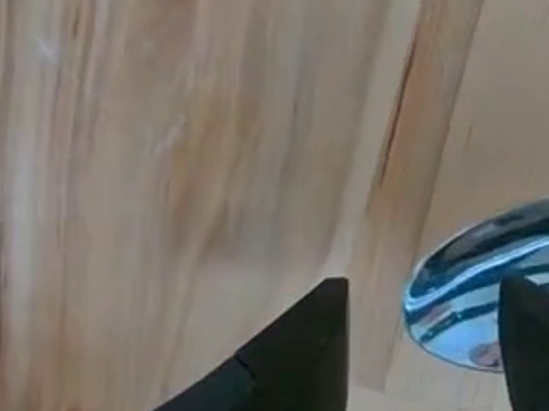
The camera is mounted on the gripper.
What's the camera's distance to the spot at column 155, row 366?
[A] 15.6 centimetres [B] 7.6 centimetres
A
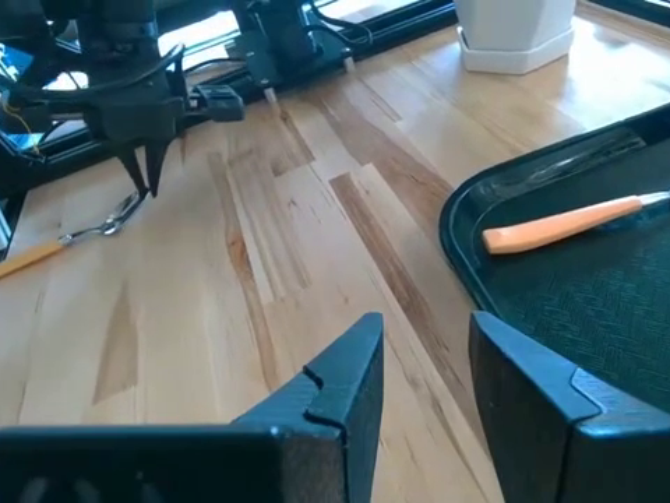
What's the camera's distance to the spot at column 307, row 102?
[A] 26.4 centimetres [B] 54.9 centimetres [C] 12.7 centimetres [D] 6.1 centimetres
B
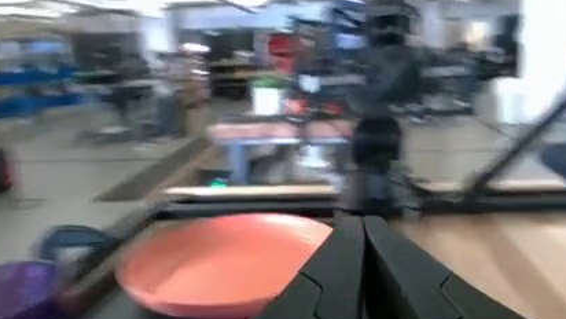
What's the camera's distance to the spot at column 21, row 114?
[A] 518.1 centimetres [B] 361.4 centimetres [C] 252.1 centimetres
A
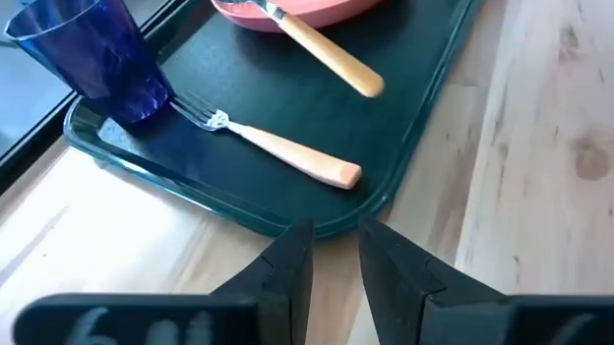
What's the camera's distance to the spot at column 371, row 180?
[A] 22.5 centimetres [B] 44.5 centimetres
A
